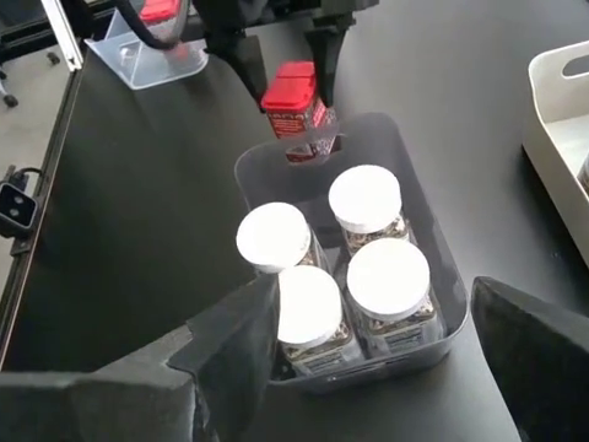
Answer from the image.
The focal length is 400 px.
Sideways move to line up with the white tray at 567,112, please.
right by 20.4 cm
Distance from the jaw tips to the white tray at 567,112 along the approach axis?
29.4 cm
